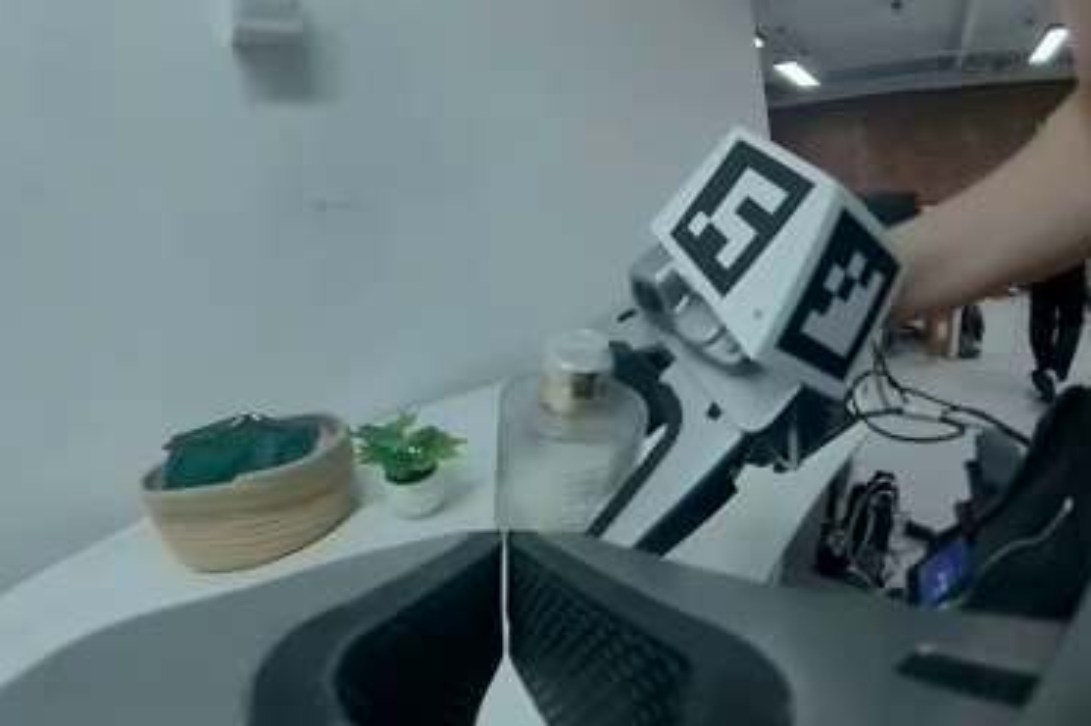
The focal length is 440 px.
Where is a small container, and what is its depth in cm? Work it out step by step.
Position in the image: (571, 427)
Opposite edges: (501, 427), (645, 433)
Apparent size = sqrt((645 - 501)^2 + (433 - 427)^2) = 144 px
True size ≈ 6.2 cm
Distance from the camera = focal length * true size / apparent size = 440 * 6.2 / 144 = 18.9 cm
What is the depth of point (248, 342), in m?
0.528
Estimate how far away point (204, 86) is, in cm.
46.8
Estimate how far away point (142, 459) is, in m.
0.443
